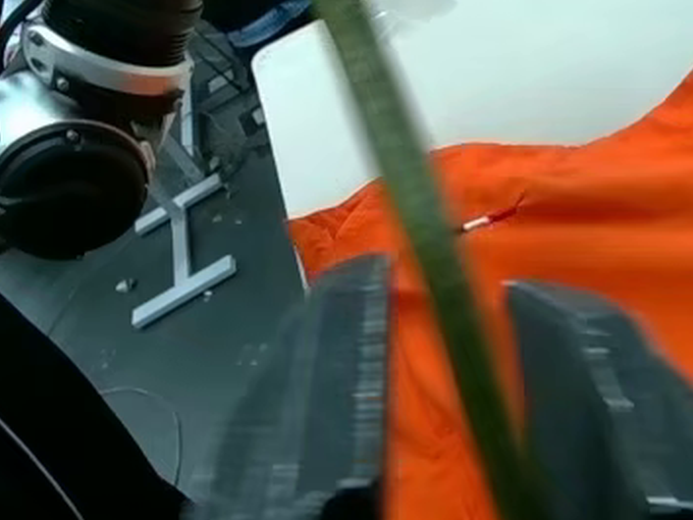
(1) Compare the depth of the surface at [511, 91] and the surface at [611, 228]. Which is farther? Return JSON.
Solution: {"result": "surface at [511, 91]"}
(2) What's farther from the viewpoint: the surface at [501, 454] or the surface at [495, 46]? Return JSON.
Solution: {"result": "surface at [495, 46]"}
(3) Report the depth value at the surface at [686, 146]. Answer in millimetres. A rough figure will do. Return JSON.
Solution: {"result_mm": 333}
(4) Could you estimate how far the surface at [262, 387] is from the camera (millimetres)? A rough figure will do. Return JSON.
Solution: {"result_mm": 69}
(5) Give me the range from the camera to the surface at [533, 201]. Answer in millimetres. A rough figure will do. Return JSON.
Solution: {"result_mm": 332}
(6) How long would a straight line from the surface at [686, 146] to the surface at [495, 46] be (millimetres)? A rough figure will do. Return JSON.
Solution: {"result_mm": 200}
